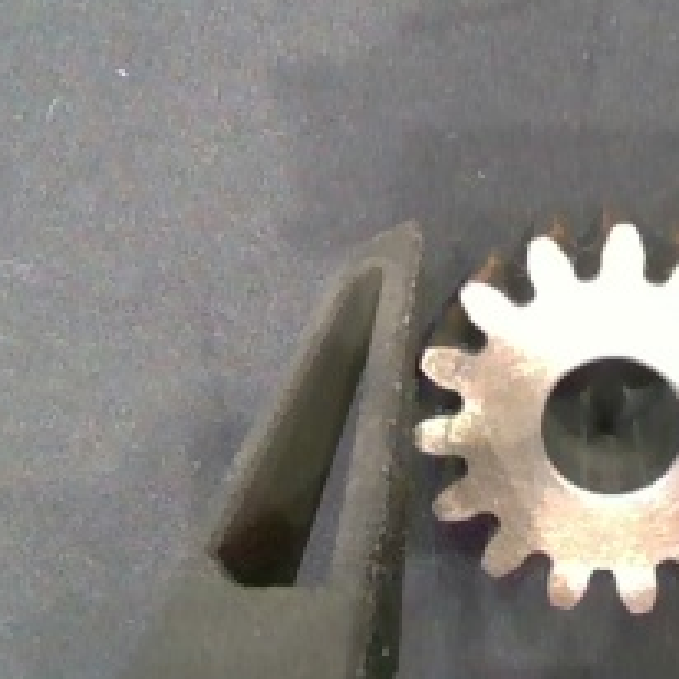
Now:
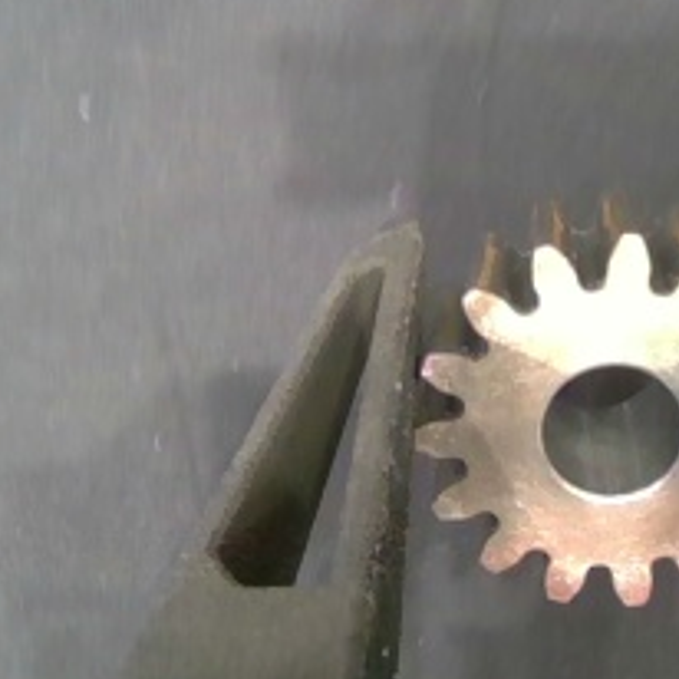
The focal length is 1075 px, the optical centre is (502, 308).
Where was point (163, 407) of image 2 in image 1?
[205, 420]
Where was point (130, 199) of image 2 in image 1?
[172, 178]
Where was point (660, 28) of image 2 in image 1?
out of view
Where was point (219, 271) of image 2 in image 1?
[273, 264]
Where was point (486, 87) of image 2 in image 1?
[590, 50]
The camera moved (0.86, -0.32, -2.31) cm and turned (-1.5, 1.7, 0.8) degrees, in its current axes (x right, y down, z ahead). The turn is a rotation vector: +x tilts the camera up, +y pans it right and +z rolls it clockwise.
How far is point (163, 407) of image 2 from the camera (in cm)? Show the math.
In image 1: (205, 420)
Lens distortion: small
Corrected for the turn = (205, 420) rotated by (1.5, -1.7, -0.8) degrees = (173, 397)
Disparity in x = 173 - 163 = 10 px
Pixels from centre = 173 - 502 = -329 px
Depth = (focal length * move right - pixels from centre * move ahead) / disparity = (1075 * 0.86 - (-329) * (-2.31)) / 10 = (924.5 - 759.99) / 10 = 164.51 / 10 = 16.5 cm
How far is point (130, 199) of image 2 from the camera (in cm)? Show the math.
In image 1: (172, 178)
Lens distortion: small
Corrected for the turn = (172, 178) rotated by (1.5, -1.7, -0.8) degrees = (134, 153)
Disparity in y = 153 - 199 = -46 px
Pixels from centre = 153 - 308 = -155 px
Depth = (focal length * move down - pixels from centre * move ahead) / disparity = (1075 * (-0.32) - (-155) * (-2.31)) / (-46) = (-344 - 358.05) / (-46) = -702.05 / (-46) = 15.3 cm
